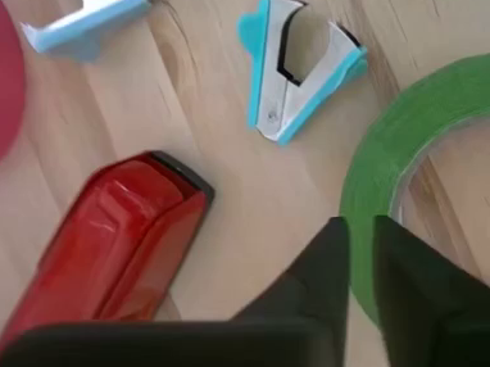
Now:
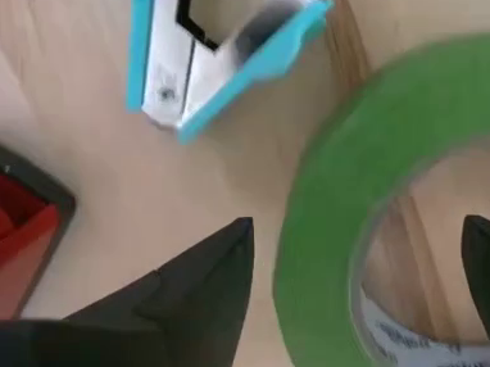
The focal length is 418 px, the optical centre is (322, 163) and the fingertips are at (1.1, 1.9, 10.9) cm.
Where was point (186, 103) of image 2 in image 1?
[283, 120]
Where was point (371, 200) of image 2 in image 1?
[399, 170]
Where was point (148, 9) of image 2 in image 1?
[260, 66]
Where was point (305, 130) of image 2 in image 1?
[359, 133]
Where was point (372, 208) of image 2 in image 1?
[400, 175]
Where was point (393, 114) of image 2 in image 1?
[410, 114]
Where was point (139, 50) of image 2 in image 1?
[255, 91]
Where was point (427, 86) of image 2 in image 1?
[428, 94]
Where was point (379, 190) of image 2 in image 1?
[404, 163]
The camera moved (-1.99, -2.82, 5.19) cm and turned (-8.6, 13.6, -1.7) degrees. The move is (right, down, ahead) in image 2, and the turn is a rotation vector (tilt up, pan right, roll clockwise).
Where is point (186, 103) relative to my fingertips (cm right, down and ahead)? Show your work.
Match in image 1: (283, 120)
Lens distortion: small
Corrected for the turn = (283, 120) rotated by (8.6, -13.6, 1.7) degrees = (178, 48)
Disparity in y = 48 - 103 = -55 px
Pixels from centre = 48 - 163 = -115 px
Depth = (focal length * move down - pixels from centre * move ahead) / disparity = (418 * (-2.82) - (-115) * 5.19) / (-55) = (-1178.76 - (-596.85)) / (-55) = -581.91 / (-55) = 10.6 cm
Right of the camera = (x - centre x) * depth / focal length = (186 - 322) * 10.6 / 418 = -3.4 cm
Down from the camera = (y - centre y) * depth / focal length = (103 - 163) * 10.6 / 418 = -1.5 cm
From the fingertips = (right, down, depth) - fingertips = (-3.4, -1.5, 10.6) - (1.1, 1.9, 10.9) = (-4.5, -3.4, -0.3) cm
Would the fingertips close on that exact spot? no
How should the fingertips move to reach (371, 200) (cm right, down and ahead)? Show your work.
Match in image 1: (399, 170)
Lens distortion: small
Corrected for the turn = (399, 170) rotated by (8.6, -13.6, 1.7) degrees = (300, 108)
Disparity in y = 108 - 200 = -92 px
Pixels from centre = 108 - 163 = -55 px
Depth = (focal length * move down - pixels from centre * move ahead) / disparity = (418 * (-2.82) - (-55) * 5.19) / (-92) = (-1178.76 - (-285.45)) / (-92) = -893.31 / (-92) = 9.7 cm
Right of the camera = (x - centre x) * depth / focal length = (371 - 322) * 9.7 / 418 = 1.1 cm
Down from the camera = (y - centre y) * depth / focal length = (200 - 163) * 9.7 / 418 = 0.9 cm
From the fingertips = (right, down, depth) - fingertips = (1.1, 0.9, 9.7) - (1.1, 1.9, 10.9) = (0.0, -1.0, -1.2) cm
Would the fingertips close on that exact spot? maybe
